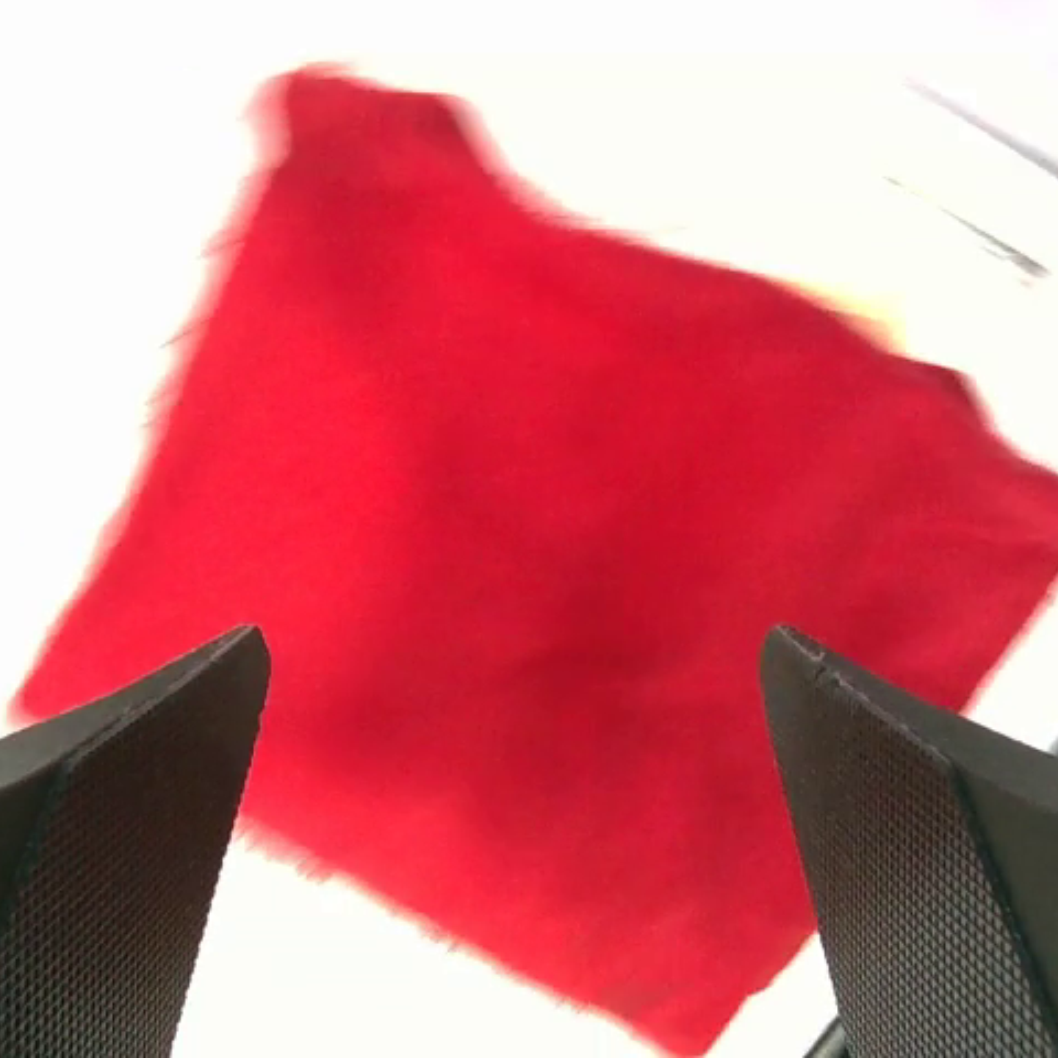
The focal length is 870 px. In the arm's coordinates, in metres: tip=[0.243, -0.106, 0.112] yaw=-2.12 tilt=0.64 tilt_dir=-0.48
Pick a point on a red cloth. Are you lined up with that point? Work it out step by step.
Red cloth: at (514, 468)
Going straight down, the gripper lands at: (534, 526)
Error right in the picture ≈ -0.005 m
Error up in the picture ≈ 0.017 m
Picture right, in the arm's axes = (cos(yaw), sin(yaw)) = (cos(-2.12), sin(-2.12)) = (-0.522, -0.853)
Picture up, in the arm's axes = (-sin(yaw), cos(yaw)) = (0.853, -0.522)
Move = error right × picture right + error up × picture up = -0.005 × (-0.522, -0.853) + 0.017 × (0.853, -0.522) = (0.017, -0.005) m
Goal = tip + move = (0.243, -0.106) + (0.017, -0.005) = (0.260, -0.111) m
Distance to move = √(0.017² + (-0.005)²) = 0.018 m
Lined up (within 0.02 m)? 0.018 < 0.02, so yes
